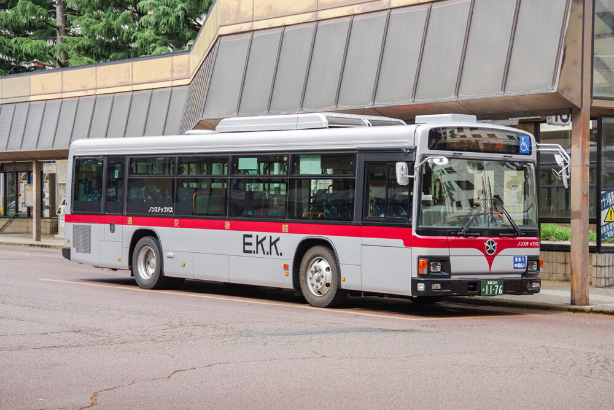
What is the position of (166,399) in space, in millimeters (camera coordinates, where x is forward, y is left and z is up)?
(7406, 1175, -1633)

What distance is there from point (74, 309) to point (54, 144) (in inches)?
858

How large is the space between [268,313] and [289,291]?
4554 millimetres

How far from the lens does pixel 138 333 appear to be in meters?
11.1

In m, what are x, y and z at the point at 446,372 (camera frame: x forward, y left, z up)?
(8.64, -1.36, -1.63)

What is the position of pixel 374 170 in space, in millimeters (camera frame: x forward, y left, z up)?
(13672, -1049, 527)

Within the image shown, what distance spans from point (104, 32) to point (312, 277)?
3956cm

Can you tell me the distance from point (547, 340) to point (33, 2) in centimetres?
5090

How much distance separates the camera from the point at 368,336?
11.0 meters

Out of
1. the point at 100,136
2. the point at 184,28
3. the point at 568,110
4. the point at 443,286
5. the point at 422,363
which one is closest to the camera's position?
the point at 422,363

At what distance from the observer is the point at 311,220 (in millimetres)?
14523

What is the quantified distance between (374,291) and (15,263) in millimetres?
13529

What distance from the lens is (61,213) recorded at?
1460 inches

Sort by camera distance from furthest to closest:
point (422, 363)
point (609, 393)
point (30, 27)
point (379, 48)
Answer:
point (30, 27) → point (379, 48) → point (422, 363) → point (609, 393)

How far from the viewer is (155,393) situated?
7672 mm

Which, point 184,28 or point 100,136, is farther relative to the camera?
point 184,28

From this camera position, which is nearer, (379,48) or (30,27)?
(379,48)

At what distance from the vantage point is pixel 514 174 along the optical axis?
547 inches

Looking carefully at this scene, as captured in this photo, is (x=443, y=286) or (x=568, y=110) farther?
(x=568, y=110)

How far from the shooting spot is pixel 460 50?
709 inches

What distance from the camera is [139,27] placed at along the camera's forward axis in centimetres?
5091

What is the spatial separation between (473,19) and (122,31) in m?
36.4

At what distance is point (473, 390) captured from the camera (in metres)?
7.77
